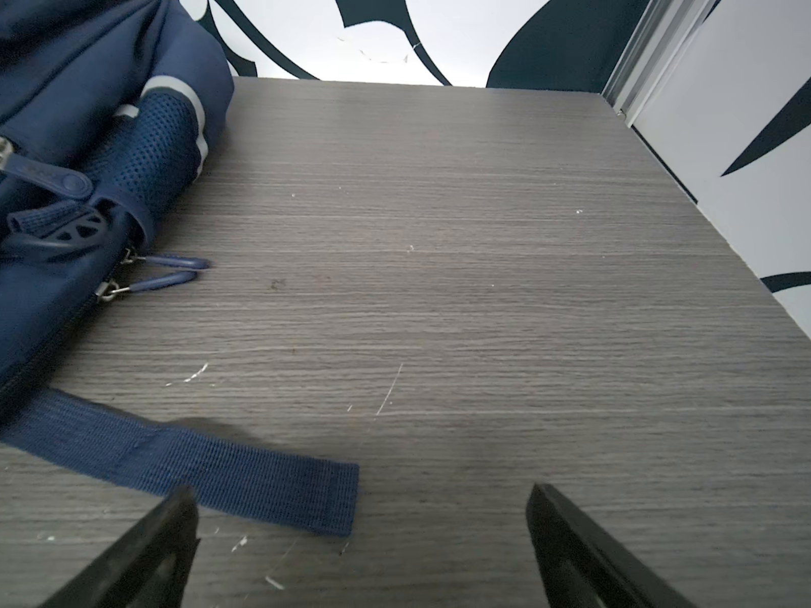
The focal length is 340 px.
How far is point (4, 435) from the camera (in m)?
0.14
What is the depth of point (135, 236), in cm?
18.9
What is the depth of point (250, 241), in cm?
21.5
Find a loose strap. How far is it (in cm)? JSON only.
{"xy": [217, 474], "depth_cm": 13.6}
